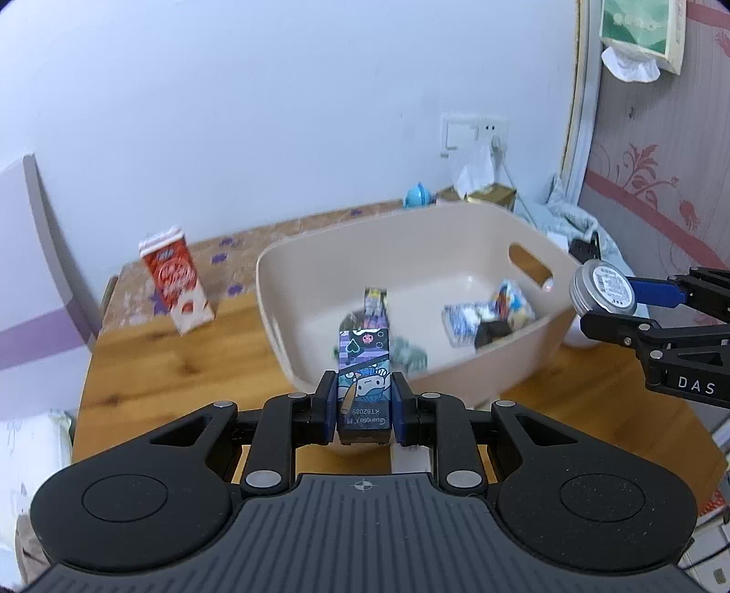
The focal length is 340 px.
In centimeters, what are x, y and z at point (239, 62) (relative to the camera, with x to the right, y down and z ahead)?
(-19.9, -38.0, 41.9)

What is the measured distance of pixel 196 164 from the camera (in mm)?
501

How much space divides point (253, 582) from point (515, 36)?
827 mm

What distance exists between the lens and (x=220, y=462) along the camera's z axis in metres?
0.074

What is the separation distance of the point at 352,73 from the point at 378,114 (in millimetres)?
93

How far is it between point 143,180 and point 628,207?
102.1 cm

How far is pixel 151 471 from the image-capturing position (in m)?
0.055

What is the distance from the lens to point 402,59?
19.45 inches

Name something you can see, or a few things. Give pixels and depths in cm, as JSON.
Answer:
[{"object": "red carton", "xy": [175, 278], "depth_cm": 36.2}, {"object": "narrow cartoon-printed box", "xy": [365, 373], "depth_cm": 13.9}, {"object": "bench", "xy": [182, 360], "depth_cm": 37.3}, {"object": "beige tub", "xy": [461, 242], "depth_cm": 42.7}]

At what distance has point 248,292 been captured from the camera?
0.466 meters

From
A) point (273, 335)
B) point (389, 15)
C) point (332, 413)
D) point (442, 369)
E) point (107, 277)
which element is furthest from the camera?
point (107, 277)

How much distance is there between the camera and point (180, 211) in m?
0.541

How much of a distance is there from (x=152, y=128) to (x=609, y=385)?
75.6cm

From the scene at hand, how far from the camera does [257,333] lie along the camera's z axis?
403 millimetres

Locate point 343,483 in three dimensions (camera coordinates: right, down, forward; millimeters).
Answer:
(-4, 36, 61)

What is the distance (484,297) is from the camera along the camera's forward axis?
0.433 m

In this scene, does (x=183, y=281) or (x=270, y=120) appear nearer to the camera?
(x=183, y=281)

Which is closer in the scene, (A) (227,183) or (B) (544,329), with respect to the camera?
(B) (544,329)
